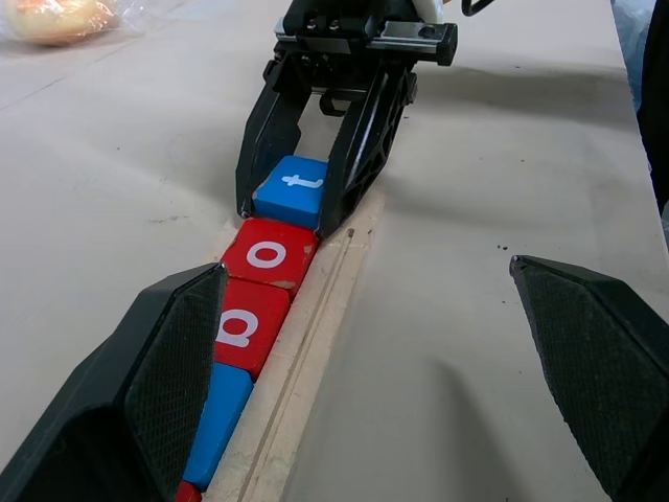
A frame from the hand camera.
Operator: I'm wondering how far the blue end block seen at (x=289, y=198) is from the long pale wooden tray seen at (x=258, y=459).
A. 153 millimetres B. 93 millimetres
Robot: B.
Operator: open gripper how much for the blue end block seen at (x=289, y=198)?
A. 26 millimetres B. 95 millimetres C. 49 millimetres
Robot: A.
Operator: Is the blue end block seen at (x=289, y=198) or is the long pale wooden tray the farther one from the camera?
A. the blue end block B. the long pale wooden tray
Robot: A.
